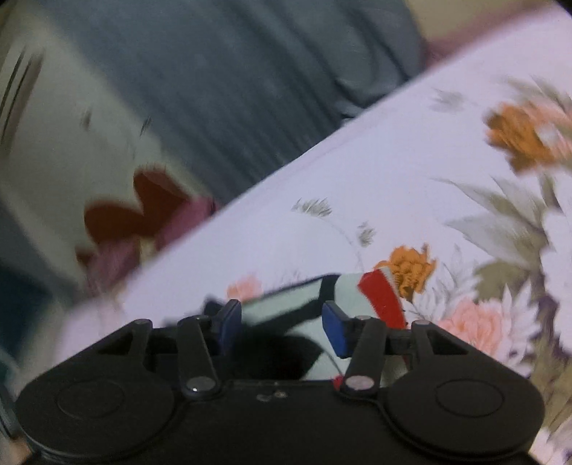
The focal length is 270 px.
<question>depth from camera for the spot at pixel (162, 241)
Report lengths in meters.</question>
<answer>Roughly 1.532 meters</answer>
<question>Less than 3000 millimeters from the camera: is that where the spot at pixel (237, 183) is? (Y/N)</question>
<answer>Y</answer>
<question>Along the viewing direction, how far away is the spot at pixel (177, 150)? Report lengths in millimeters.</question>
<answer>Roughly 1378 millimeters</answer>
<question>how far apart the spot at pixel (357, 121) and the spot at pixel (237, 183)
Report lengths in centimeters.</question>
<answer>Roughly 118.0 centimeters</answer>
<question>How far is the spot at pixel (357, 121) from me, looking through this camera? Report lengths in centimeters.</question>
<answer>Roughly 39.6 centimeters</answer>
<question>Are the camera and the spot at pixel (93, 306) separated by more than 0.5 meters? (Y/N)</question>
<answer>Y</answer>
